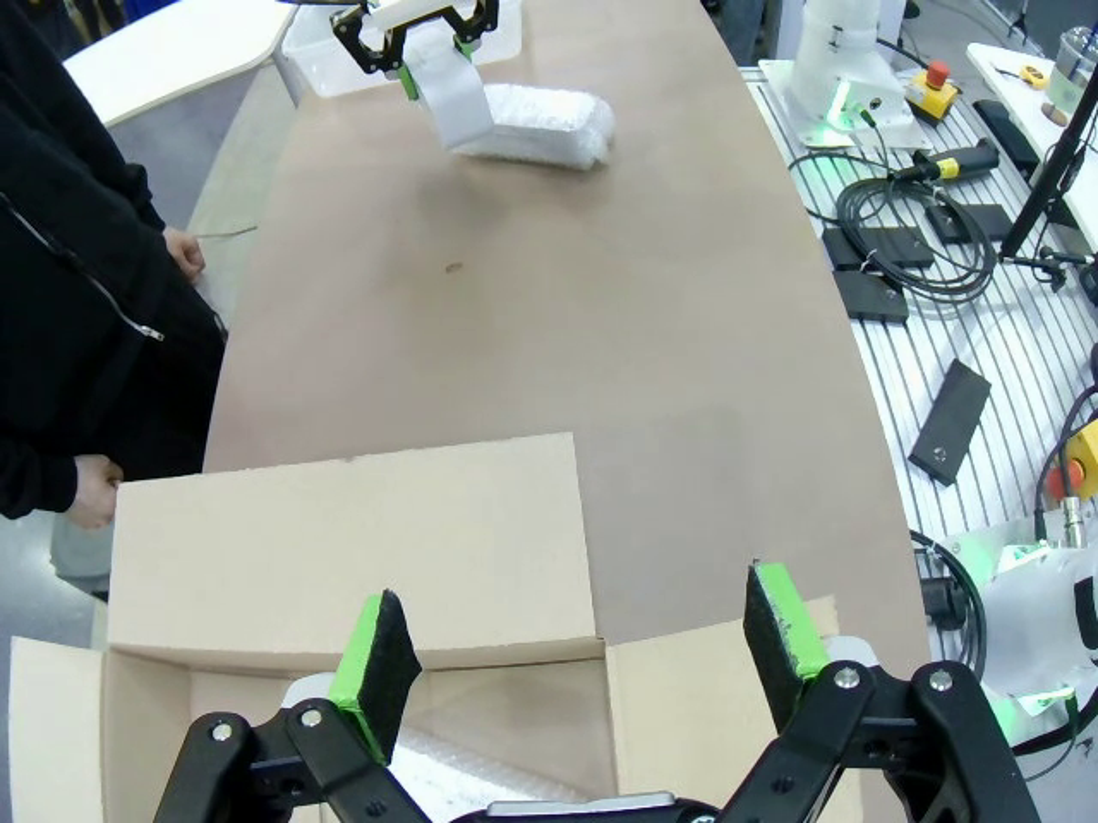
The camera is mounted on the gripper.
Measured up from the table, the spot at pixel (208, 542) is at 115 mm.
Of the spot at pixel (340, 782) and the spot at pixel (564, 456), the spot at pixel (564, 456) is lower.
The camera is 451 mm above the table.
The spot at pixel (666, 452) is 0 mm above the table.
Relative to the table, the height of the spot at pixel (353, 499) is 116 mm.
